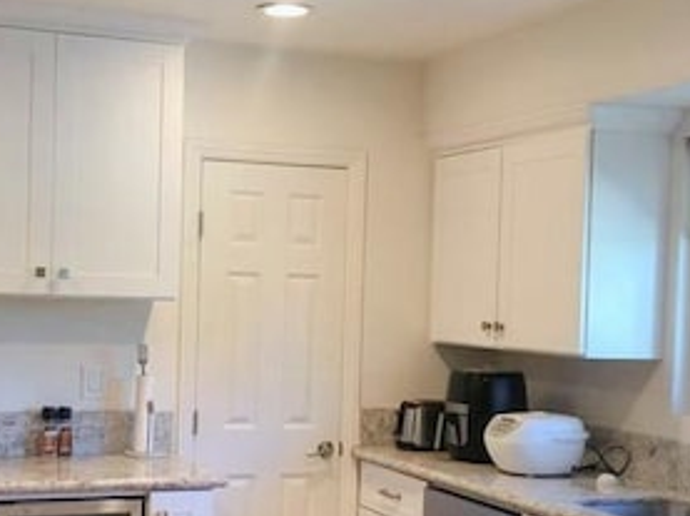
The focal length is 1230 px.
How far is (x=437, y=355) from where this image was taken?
5.00 m

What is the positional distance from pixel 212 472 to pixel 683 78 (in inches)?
83.1

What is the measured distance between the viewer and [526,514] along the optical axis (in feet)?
12.1

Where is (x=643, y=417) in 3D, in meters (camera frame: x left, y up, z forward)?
(-1.01, -0.54, 4.22)

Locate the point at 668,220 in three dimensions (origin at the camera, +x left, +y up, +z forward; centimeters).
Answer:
(-107, 12, 416)

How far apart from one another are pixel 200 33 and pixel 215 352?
1.18m

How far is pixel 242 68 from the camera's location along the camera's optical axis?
4.67 meters

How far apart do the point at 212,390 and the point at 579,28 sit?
184cm

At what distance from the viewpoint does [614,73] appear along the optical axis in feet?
12.7

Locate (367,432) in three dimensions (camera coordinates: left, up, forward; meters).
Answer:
(-0.09, -0.69, 4.86)

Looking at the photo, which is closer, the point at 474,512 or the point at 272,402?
the point at 474,512

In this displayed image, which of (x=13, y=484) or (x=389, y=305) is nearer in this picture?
(x=13, y=484)

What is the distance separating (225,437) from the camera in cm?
463

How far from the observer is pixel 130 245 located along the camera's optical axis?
13.6ft

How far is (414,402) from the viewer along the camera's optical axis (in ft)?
15.8

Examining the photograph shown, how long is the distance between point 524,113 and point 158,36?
4.19ft

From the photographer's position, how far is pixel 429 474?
13.8 ft

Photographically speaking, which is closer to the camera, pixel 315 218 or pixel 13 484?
pixel 13 484

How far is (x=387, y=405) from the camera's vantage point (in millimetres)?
4900

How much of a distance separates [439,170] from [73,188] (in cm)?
155

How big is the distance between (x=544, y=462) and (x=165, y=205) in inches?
60.9
